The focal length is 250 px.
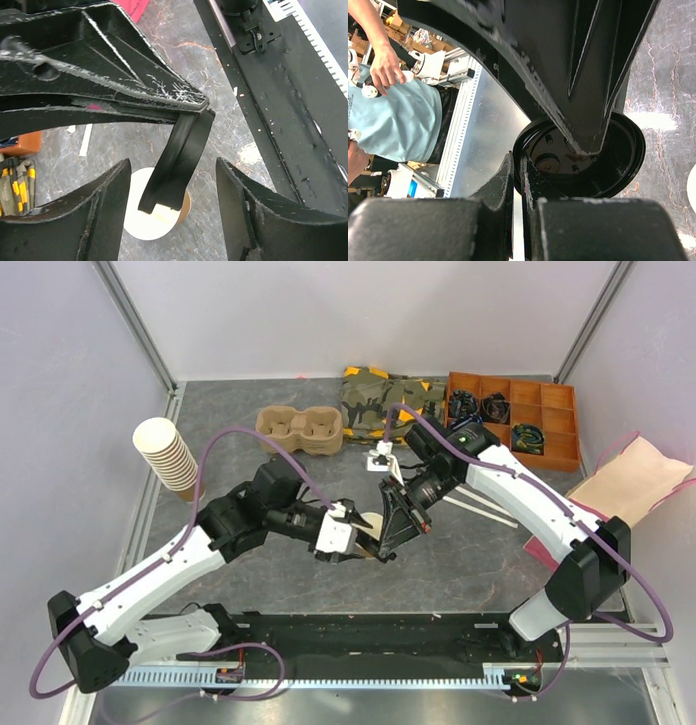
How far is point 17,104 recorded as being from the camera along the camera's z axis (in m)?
0.110

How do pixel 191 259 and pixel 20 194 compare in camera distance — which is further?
pixel 20 194

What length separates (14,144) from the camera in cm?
49.0

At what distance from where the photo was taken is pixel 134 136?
17.95 inches

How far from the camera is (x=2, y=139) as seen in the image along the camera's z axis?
117 mm

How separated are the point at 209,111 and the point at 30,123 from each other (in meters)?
0.095

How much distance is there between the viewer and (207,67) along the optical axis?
44.4 centimetres

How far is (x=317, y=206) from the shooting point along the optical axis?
12.79 inches

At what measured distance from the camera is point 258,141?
1.245 ft

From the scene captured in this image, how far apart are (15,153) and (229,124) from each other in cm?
44.4

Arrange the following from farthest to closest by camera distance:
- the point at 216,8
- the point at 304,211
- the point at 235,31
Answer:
1. the point at 216,8
2. the point at 235,31
3. the point at 304,211

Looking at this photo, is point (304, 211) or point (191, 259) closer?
point (304, 211)

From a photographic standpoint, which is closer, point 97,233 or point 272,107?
point 97,233

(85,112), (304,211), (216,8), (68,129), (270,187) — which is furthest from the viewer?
(68,129)

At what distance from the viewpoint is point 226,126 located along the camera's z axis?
401 millimetres

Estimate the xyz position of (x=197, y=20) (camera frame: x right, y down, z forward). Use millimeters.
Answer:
(47, -214, 481)

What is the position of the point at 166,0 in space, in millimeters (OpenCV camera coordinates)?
(-15, -275, 524)

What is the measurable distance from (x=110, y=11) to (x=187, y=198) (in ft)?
0.960

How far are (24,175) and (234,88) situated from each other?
44.1 cm

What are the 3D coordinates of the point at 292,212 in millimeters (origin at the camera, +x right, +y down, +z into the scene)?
(35, 24, 71)

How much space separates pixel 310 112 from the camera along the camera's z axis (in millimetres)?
360

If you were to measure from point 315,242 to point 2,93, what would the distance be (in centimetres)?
11.5

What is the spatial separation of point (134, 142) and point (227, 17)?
0.285 meters
